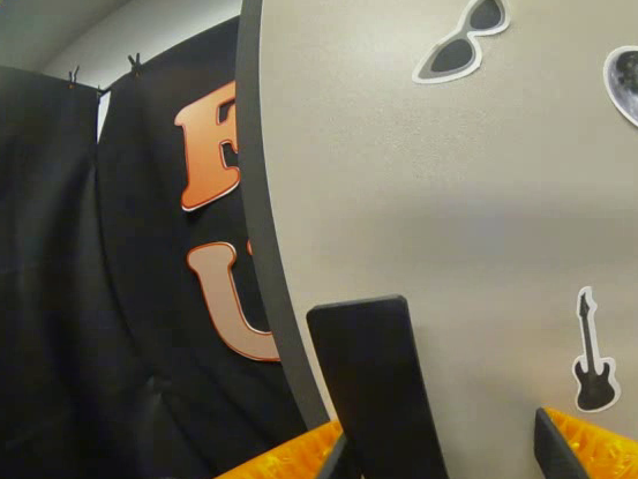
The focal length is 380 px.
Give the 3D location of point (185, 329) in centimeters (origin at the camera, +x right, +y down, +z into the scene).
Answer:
(-31.5, 21.9, 80.1)

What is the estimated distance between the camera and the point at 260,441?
28.98 inches

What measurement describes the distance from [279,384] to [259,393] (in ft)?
0.221

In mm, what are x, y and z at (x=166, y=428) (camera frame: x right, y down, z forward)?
(-430, 511, 788)

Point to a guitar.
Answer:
(593, 356)

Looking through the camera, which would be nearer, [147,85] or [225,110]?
[225,110]

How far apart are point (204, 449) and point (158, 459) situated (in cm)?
14.9

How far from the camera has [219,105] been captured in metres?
0.770

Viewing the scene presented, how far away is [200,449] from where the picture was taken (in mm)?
786

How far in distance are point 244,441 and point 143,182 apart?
2.378 feet

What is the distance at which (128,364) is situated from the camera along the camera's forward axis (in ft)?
2.680

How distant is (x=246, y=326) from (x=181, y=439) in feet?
1.433

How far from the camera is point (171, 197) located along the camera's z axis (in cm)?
82.3

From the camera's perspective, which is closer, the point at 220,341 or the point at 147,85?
the point at 220,341

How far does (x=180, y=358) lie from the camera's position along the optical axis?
2.650 ft

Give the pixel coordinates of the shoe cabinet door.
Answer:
(523, 211)

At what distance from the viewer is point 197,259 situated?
0.778 metres

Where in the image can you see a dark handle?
(384, 419)

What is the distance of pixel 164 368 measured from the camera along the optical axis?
2.693 feet

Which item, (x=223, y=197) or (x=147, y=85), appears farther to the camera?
(x=147, y=85)
